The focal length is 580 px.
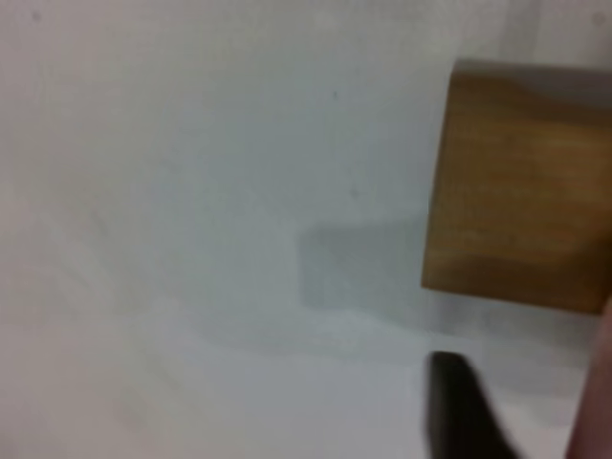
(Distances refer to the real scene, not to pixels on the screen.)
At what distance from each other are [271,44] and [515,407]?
4.35 inches

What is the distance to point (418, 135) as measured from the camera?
0.13m

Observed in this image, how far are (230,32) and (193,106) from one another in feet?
0.07

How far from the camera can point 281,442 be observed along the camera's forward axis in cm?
18.1

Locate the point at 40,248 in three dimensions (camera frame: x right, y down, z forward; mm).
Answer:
(-76, 4, 171)

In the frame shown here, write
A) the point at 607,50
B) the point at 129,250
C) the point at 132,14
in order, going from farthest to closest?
the point at 129,250
the point at 132,14
the point at 607,50

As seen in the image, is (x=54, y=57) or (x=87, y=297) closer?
(x=54, y=57)

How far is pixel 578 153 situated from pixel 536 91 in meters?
0.01

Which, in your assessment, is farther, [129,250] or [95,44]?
[129,250]

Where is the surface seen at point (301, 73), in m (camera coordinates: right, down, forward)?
(0.000, -0.036, 0.129)

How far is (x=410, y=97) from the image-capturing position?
0.412 feet

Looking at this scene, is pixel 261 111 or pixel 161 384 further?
pixel 161 384

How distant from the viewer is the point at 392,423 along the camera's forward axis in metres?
0.17

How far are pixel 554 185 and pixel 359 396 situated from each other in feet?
0.29

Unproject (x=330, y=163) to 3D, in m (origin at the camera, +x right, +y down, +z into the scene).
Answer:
(0.007, -0.017, 0.137)

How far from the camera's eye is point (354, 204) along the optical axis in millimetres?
140

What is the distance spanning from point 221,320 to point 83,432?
0.08m

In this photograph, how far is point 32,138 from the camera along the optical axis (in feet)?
0.51

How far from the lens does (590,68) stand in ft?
0.37

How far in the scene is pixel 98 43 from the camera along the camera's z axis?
138 millimetres

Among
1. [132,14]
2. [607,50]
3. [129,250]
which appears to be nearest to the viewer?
[607,50]

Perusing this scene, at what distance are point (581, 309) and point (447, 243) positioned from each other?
28mm

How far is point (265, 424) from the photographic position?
180 millimetres
